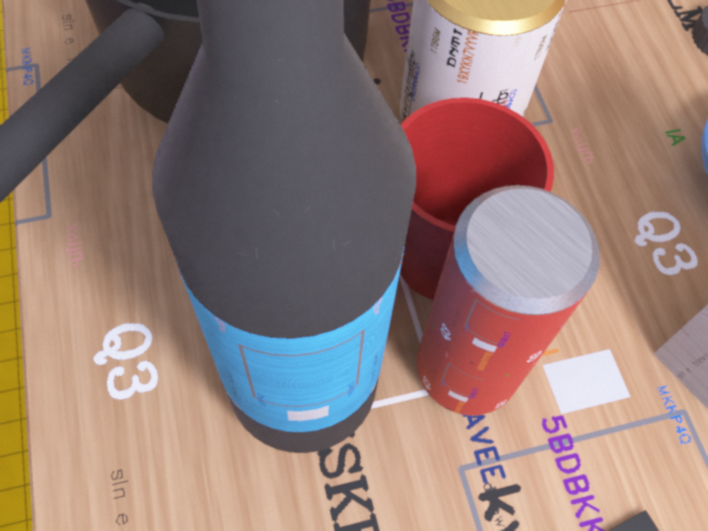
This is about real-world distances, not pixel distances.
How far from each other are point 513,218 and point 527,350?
0.183 ft

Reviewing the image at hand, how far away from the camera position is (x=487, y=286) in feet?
0.861

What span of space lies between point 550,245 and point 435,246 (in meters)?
0.078

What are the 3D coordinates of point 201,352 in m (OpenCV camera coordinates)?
(-0.079, 0.045, 0.388)

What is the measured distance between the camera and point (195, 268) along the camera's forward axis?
0.209 metres

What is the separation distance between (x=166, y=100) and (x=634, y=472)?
31.8cm

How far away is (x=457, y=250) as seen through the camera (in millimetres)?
271

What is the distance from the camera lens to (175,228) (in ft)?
0.667

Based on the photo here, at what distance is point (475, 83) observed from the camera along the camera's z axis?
0.383 metres

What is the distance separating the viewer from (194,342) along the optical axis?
390 millimetres

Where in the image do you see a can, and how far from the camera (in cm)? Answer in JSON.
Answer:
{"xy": [504, 296], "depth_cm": 26.1}

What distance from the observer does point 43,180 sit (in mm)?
432

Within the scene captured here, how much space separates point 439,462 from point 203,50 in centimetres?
25.4

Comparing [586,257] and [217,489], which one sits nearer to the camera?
[586,257]

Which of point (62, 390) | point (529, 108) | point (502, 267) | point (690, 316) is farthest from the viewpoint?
point (529, 108)

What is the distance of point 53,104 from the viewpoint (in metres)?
0.324

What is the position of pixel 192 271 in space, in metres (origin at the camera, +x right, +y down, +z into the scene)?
(-0.046, 0.002, 0.213)

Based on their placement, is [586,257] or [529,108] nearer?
[586,257]
